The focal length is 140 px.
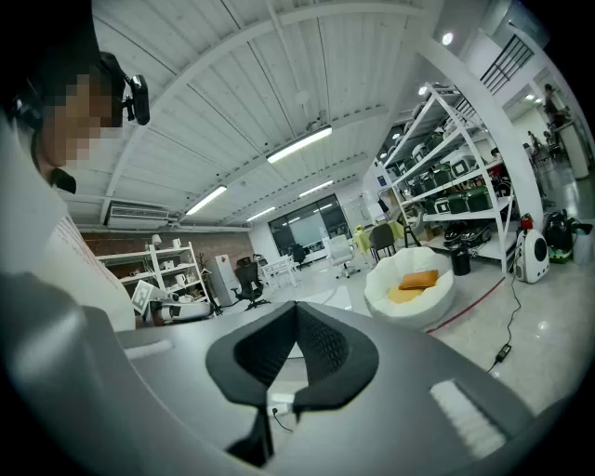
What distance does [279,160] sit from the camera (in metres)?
2.88

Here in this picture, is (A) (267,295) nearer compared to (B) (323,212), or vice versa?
(A) (267,295)

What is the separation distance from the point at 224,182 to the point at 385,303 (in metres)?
3.27

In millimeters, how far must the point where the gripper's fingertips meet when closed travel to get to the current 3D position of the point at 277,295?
3562

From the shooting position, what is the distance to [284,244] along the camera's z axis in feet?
16.47

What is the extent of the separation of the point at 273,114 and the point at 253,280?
284.9 centimetres

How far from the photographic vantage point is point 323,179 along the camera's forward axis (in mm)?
4533

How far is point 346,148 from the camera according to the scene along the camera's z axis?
3.22 meters

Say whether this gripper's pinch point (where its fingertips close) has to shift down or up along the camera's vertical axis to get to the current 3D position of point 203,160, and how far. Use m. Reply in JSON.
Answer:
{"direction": "up", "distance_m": 1.259}

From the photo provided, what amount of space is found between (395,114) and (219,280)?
18.771 feet

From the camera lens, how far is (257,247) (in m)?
5.02

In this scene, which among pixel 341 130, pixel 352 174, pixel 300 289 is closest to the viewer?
pixel 341 130

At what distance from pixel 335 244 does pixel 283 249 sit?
2.38 m

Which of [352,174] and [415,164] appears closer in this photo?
[415,164]

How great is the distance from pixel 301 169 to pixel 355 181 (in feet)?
8.25

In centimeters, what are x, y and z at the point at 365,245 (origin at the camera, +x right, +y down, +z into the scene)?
(129.9, 25.4, 259.0)

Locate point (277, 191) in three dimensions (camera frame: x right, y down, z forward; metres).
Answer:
(-0.688, -1.315, 4.418)

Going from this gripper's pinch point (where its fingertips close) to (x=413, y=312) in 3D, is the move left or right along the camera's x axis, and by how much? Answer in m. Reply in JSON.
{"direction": "right", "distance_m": 0.850}

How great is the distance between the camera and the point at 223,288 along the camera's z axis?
354.9 cm

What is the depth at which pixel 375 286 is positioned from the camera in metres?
1.29

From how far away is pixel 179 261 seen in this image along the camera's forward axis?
9.864 feet

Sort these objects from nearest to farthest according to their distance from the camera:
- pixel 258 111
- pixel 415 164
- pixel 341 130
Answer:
pixel 258 111
pixel 415 164
pixel 341 130

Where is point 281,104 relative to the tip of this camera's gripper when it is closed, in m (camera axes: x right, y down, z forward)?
(-0.236, -1.814, 1.432)

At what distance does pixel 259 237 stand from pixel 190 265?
2580mm

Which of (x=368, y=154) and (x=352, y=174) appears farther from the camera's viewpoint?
(x=352, y=174)

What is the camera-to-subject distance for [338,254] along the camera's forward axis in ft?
9.89

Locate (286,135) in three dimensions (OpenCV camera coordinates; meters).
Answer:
(-0.212, -1.709, 2.186)
